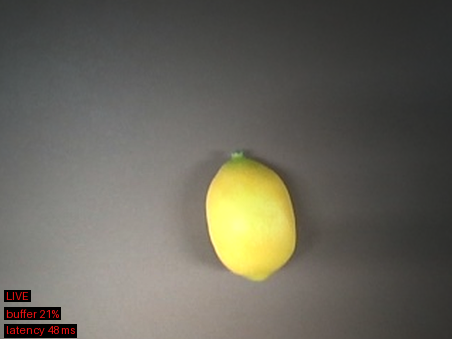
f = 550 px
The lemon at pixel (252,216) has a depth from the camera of 15 in.
